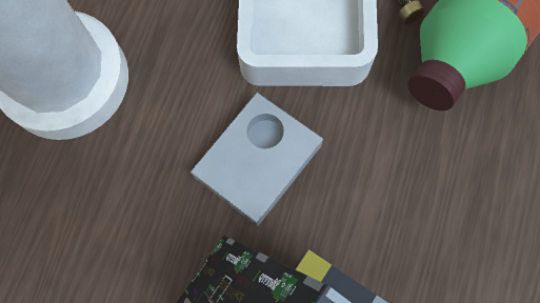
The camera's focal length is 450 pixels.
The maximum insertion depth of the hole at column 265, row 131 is 1.1 cm.
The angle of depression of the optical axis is 71°.
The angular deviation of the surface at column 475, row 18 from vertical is 56°.
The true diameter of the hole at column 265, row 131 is 2.4 cm.
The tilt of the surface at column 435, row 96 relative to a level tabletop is 90°.
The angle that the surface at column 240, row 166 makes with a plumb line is 90°.
